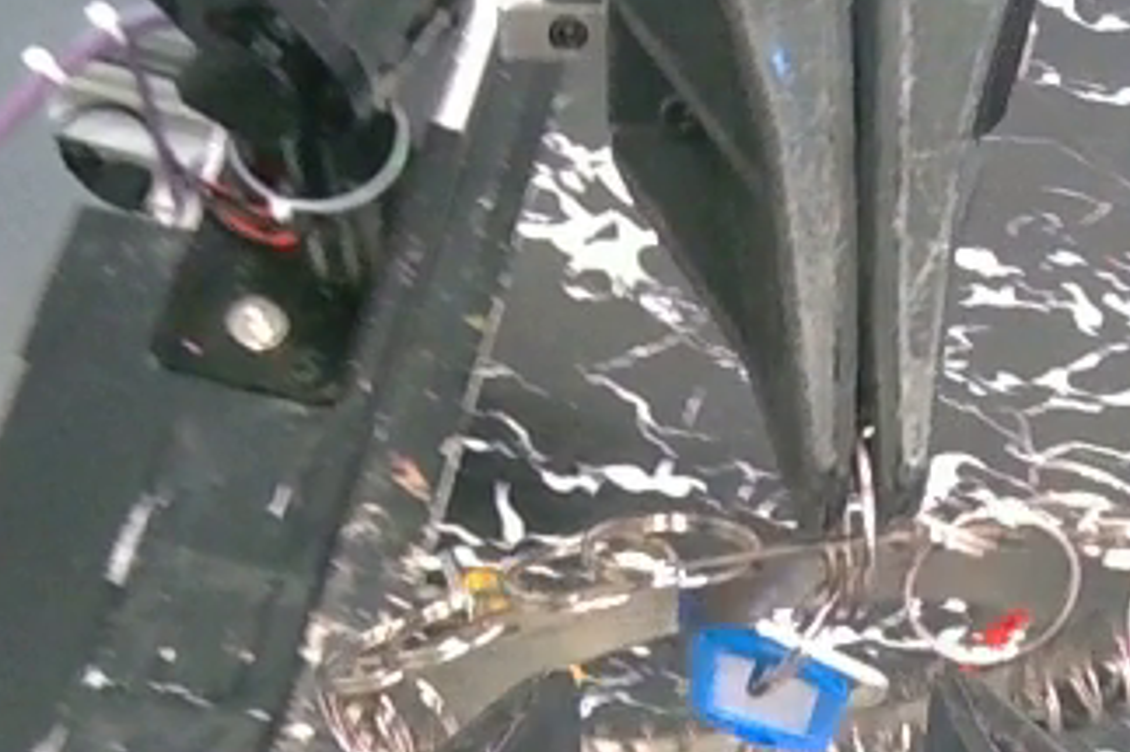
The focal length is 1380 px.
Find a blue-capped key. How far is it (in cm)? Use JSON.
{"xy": [799, 711], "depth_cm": 16.3}
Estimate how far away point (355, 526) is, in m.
0.49
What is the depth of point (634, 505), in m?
0.50
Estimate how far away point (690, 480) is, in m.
0.51
